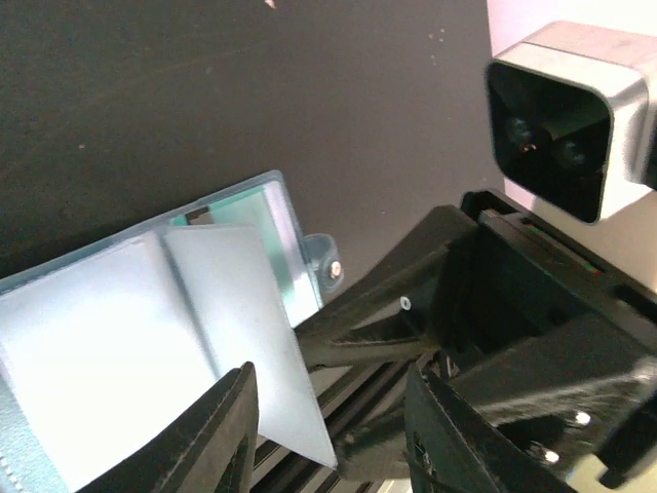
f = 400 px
farther from camera: the surface at (x=99, y=158) or the surface at (x=201, y=462)? surface at (x=99, y=158)
How far into the scene is the surface at (x=425, y=141), counting from the camera? Give it in millimetres. Leave out the unit. 381
the surface at (x=248, y=38) further from lens than the surface at (x=169, y=25) Yes
Could you tell me how far apart the surface at (x=99, y=158) and the surface at (x=254, y=402) really are? Give it in millimetres. Leave out the unit. 108
Find the distance between the surface at (x=51, y=272) and the camera. Give it in millimetres. Leave out the unit. 124
what depth is the surface at (x=254, y=402) at
Give it in millimetres. Leave out the unit. 91
Estimate the distance that separates the surface at (x=248, y=38) and the surface at (x=201, y=462). Give it in millimetres. Leave out the unit. 202
Taking depth into account, what's the distance between the surface at (x=425, y=141) and the surface at (x=169, y=25)? Give it in millimetres. Leave out the unit. 266
